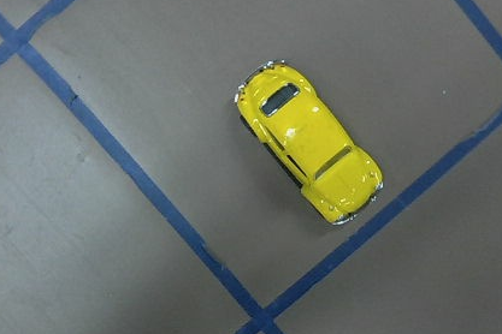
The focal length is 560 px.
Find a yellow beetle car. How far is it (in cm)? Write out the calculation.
Pixel: (336, 174)
Opposite edges: (251, 73), (363, 205)
Apparent size = sqrt((363 - 251)^2 + (205 - 73)^2) = 173 px
Actual size ≈ 11.0 cm
Distance from the camera = focal length * actual size / apparent size = 560 * 11.0 / 173 = 35.6 cm
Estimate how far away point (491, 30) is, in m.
0.37
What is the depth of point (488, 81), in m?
0.37
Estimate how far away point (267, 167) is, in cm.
36.9
